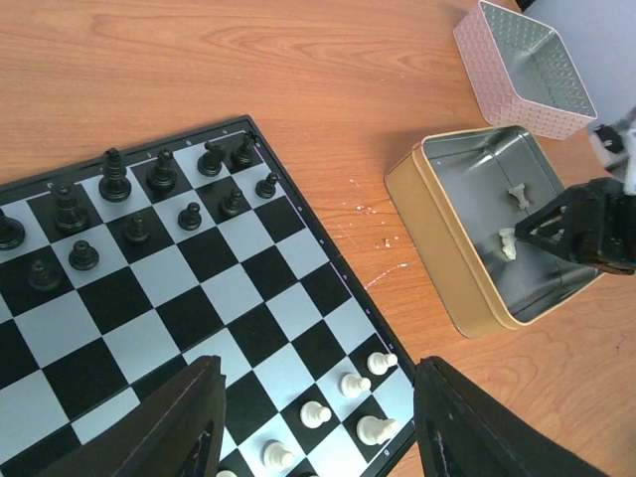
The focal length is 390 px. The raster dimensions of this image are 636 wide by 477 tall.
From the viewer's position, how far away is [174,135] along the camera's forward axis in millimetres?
288

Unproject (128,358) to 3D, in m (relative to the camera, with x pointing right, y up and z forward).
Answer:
(-0.106, -0.068, 0.220)

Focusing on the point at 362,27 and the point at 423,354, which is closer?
the point at 423,354

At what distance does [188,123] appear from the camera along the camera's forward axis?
31.5 centimetres

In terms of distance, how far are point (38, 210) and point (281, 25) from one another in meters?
0.304

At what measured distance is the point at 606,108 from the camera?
2.131 ft

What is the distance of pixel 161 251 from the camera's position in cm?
25.1

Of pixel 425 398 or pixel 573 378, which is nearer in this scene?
pixel 425 398

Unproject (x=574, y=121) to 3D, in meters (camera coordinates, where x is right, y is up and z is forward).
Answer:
(0.351, 0.159, 0.519)

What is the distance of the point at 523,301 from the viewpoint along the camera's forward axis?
397mm

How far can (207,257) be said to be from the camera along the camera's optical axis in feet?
0.860

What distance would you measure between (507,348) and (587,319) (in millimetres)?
144

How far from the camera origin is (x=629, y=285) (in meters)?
0.496

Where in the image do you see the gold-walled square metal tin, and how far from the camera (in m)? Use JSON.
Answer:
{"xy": [429, 250], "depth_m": 0.353}

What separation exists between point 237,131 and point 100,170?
10.6 centimetres

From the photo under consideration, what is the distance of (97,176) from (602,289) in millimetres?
549

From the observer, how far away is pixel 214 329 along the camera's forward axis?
246 mm

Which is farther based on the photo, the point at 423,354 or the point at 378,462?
the point at 423,354

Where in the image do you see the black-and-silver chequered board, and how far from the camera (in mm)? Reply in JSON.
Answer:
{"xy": [119, 298], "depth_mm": 230}
